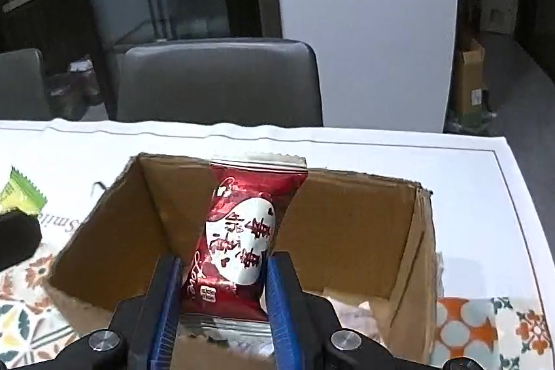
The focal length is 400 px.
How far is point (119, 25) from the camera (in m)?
1.589
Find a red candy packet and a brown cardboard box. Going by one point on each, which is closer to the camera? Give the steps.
Red candy packet: pixel (255, 190), depth ~ 12.8 cm
Brown cardboard box: pixel (469, 57), depth ~ 115.2 cm
Compare the depths: 12.8 < 115.2
Closer: red candy packet
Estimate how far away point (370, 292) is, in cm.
33.6
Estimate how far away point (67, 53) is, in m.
2.452
